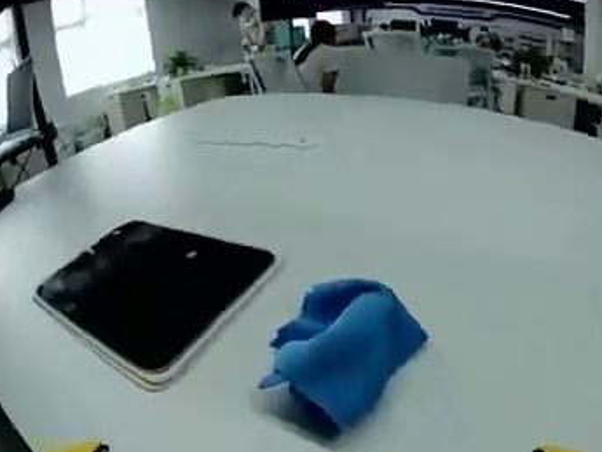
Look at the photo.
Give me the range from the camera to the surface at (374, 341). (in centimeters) 19.5 centimeters
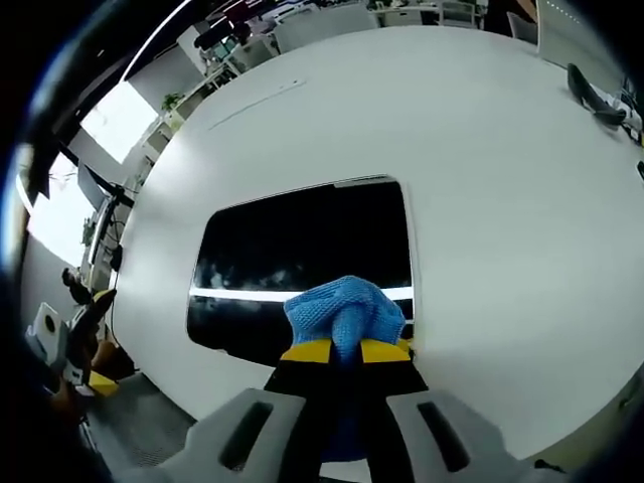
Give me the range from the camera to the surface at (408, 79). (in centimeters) 25.2 centimeters
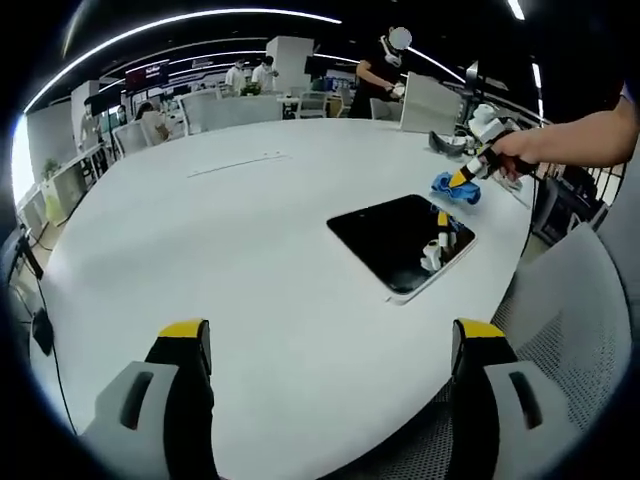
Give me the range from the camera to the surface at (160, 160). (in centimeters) 61.0 centimeters
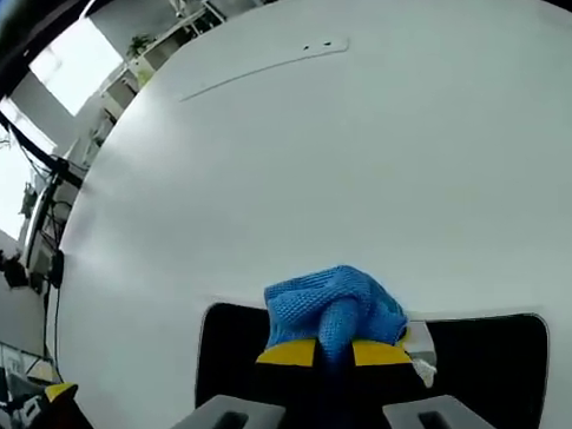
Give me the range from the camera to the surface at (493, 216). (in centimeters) 12.2 centimeters
